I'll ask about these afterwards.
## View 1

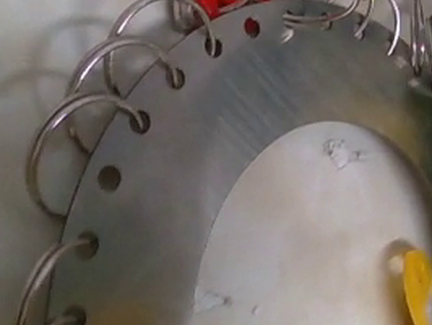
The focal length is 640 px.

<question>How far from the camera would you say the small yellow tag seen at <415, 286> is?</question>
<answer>161 mm.</answer>
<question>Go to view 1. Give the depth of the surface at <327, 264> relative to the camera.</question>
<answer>148 mm.</answer>
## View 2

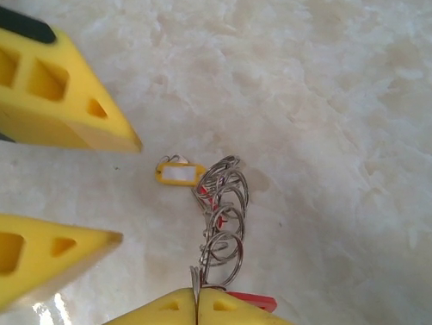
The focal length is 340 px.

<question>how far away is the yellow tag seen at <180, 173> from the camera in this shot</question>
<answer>314 mm.</answer>
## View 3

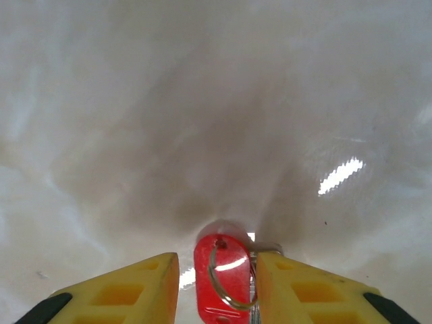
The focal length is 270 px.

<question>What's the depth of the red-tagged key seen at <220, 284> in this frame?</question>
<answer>104 mm.</answer>
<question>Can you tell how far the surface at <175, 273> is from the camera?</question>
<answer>91 mm.</answer>
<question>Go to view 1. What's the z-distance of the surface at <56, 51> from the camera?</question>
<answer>108 mm.</answer>
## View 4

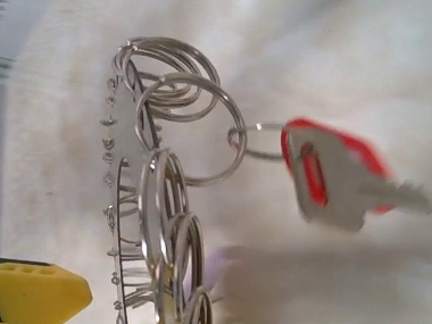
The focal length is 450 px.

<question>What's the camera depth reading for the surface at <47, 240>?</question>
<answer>512 mm.</answer>
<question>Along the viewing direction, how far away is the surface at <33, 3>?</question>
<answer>664 mm.</answer>
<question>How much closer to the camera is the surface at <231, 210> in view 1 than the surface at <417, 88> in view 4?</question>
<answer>33 mm.</answer>
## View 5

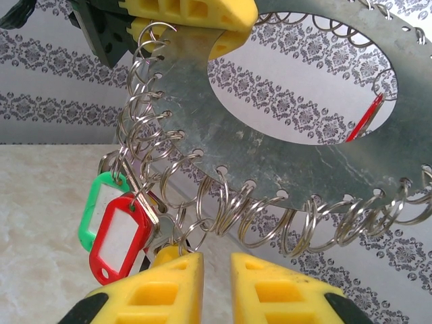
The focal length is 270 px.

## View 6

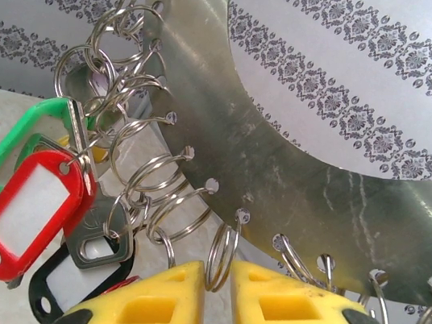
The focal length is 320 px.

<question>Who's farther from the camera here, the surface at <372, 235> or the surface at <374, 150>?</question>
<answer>The surface at <374, 150>.</answer>
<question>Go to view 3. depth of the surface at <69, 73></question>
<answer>91 mm.</answer>
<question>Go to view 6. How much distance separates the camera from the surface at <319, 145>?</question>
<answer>607 mm.</answer>
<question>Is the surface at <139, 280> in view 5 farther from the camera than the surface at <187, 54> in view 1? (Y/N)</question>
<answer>N.</answer>
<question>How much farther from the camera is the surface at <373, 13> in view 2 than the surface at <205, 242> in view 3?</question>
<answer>303 mm.</answer>
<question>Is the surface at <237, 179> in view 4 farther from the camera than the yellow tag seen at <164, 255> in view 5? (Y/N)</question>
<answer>Y.</answer>
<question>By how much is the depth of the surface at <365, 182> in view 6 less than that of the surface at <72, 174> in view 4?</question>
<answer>379 mm.</answer>
